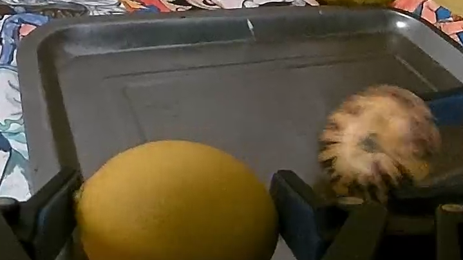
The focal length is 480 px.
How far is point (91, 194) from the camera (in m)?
0.14
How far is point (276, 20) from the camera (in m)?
0.33
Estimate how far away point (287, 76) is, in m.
0.29
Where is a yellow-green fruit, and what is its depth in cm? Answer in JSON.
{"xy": [176, 222], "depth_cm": 12.5}
